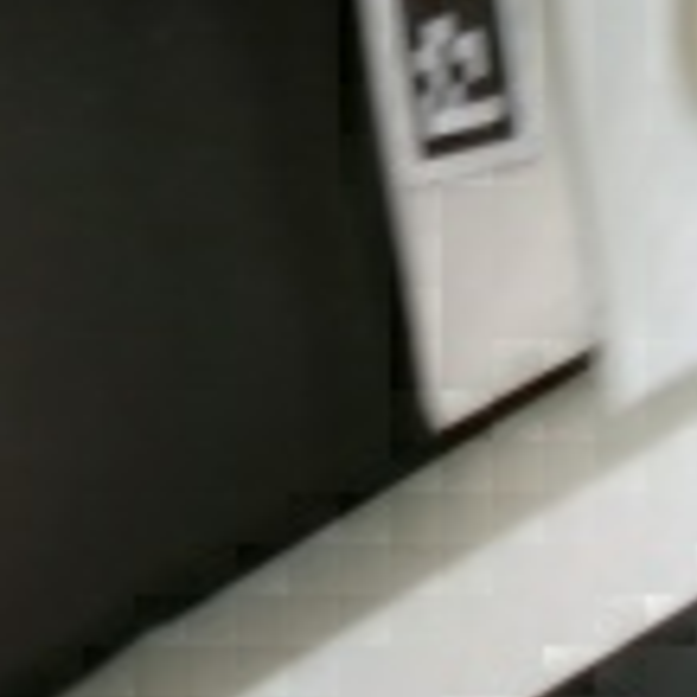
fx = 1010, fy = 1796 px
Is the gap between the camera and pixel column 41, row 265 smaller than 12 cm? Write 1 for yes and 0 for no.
0
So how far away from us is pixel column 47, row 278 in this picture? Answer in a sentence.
I'd say 20.0 cm.
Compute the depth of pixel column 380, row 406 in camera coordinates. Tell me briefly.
Looks like 21.7 cm.
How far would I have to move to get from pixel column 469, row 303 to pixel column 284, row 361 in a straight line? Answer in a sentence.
It's about 3.9 cm.
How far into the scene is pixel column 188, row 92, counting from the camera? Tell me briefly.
Maybe 20.0 cm.
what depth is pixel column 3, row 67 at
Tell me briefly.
About 19.3 cm.
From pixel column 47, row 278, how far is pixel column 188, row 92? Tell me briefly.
Just about 3.6 cm.
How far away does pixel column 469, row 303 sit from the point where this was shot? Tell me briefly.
20.8 cm.
